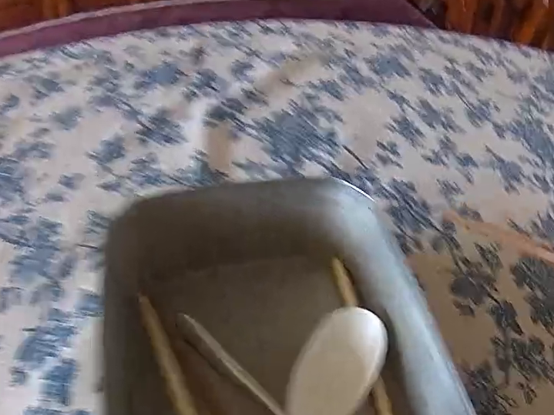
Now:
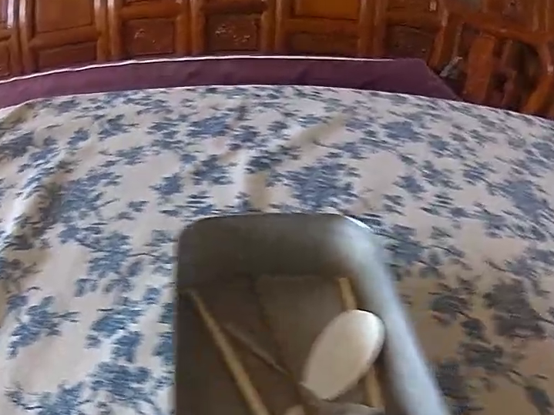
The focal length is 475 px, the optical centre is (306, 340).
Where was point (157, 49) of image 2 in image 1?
[109, 0]
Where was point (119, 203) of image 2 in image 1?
[49, 181]
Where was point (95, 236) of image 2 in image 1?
[20, 228]
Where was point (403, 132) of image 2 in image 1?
[389, 66]
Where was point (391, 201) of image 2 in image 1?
[386, 150]
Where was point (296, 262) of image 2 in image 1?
[272, 243]
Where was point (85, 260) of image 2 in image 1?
[7, 261]
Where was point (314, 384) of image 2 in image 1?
out of view
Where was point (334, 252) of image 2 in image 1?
[322, 224]
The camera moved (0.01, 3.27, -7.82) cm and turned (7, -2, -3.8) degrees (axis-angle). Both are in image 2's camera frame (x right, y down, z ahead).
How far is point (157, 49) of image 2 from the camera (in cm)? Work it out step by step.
Same point in image 1: (109, 0)
Lens distortion: too large to triangulate
Estimated depth ≈ 104.2 cm
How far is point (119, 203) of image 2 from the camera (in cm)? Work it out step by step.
Same point in image 1: (49, 181)
Lens distortion: too large to triangulate
Estimated depth ≈ 38.4 cm
